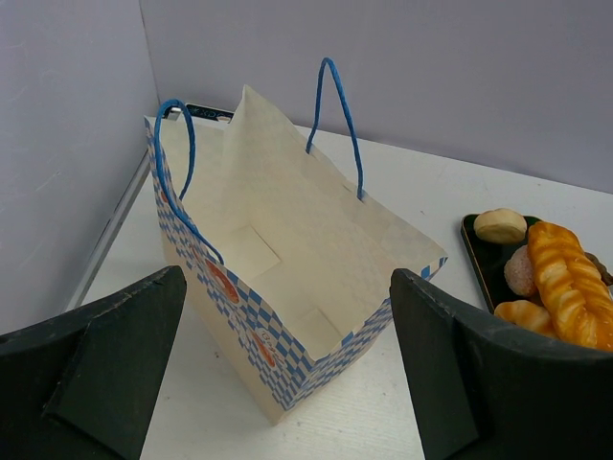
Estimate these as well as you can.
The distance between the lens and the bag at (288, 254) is 22.5 in.
